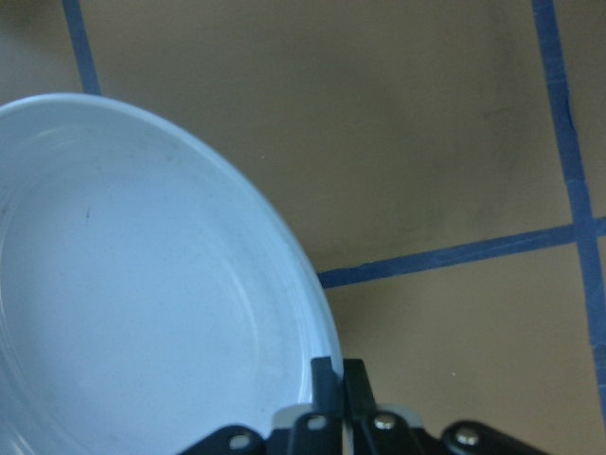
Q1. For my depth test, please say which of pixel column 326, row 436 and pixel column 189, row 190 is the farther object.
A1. pixel column 189, row 190

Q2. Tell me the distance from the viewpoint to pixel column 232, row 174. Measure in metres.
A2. around 0.16 m

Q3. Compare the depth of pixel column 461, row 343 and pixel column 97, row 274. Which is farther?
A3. pixel column 461, row 343

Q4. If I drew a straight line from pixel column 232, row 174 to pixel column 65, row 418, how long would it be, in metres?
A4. around 0.14 m

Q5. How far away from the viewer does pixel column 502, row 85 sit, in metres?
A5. around 0.22 m

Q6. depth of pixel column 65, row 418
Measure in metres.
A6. around 0.20 m

